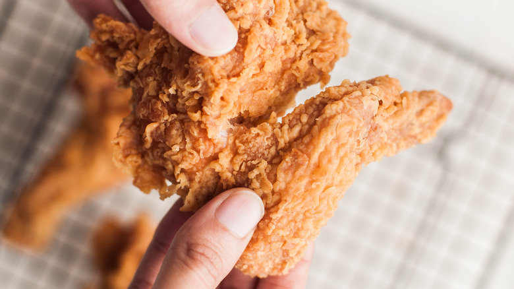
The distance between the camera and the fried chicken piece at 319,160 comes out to 8.2 inches.
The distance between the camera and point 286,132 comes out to 8.4 inches.
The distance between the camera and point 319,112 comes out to 8.3 inches.
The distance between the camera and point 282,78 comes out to 8.7 inches.
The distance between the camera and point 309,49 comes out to 8.7 inches.
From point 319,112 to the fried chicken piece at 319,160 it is 0.7 inches.
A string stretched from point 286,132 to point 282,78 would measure 0.9 inches.
